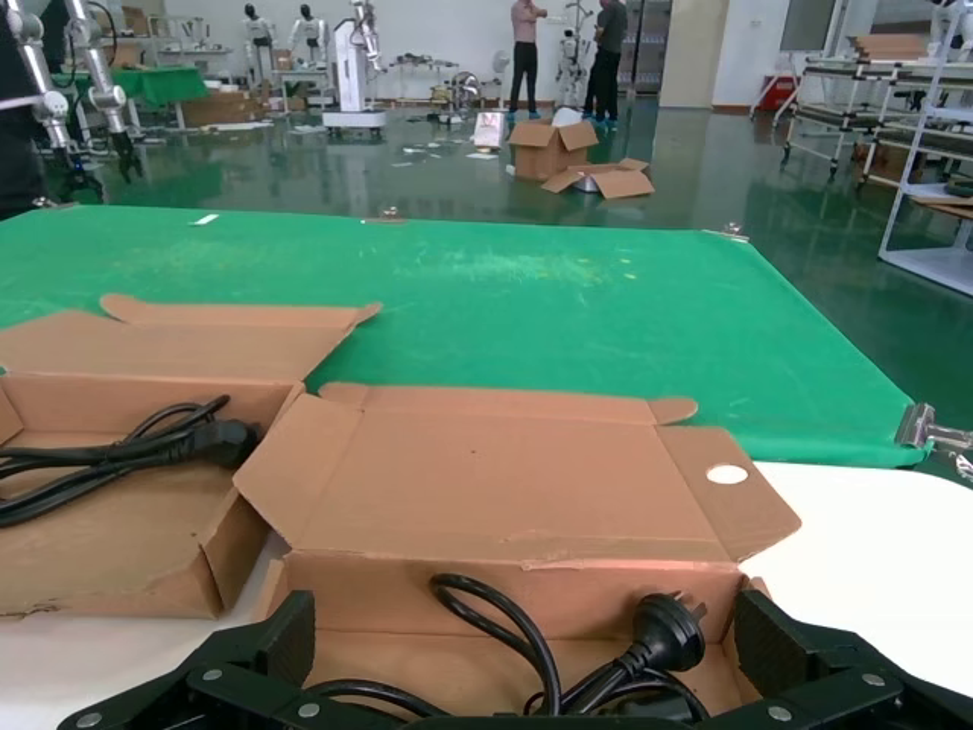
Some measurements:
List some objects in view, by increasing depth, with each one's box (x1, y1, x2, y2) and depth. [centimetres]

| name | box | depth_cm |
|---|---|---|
| black power cord | [309, 573, 708, 722] | 28.0 |
| open brown cardboard box | [236, 383, 800, 715] | 34.9 |
| open brown cardboard box | [0, 295, 379, 617] | 37.5 |
| black power cord | [0, 395, 258, 528] | 41.8 |
| silver metal clamp | [895, 403, 973, 481] | 44.3 |
| green tablecloth | [0, 207, 923, 467] | 64.8 |
| open brown cardboard box | [541, 158, 655, 199] | 361.1 |
| open brown cardboard box | [509, 119, 597, 181] | 379.3 |
| green tablecloth | [55, 67, 208, 105] | 558.9 |
| red box | [759, 76, 797, 113] | 616.5 |
| humanoid robot | [242, 3, 274, 85] | 629.3 |
| humanoid robot | [289, 5, 330, 67] | 636.2 |
| humanoid robot | [556, 2, 593, 108] | 658.3 |

